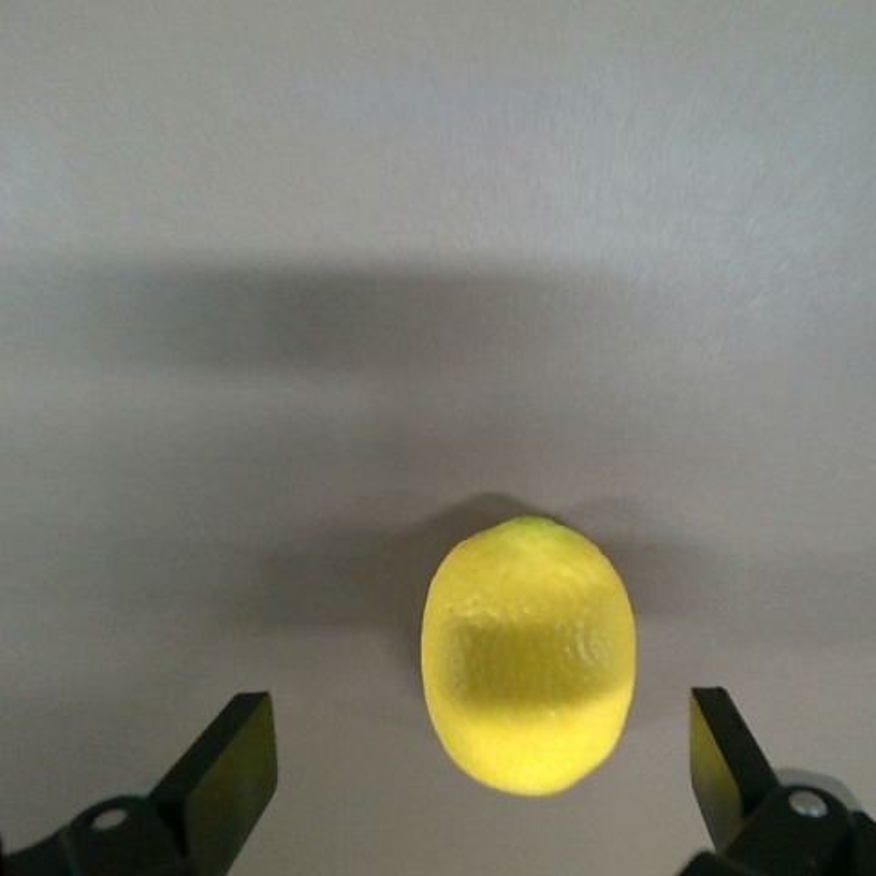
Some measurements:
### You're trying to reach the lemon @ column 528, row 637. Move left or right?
right

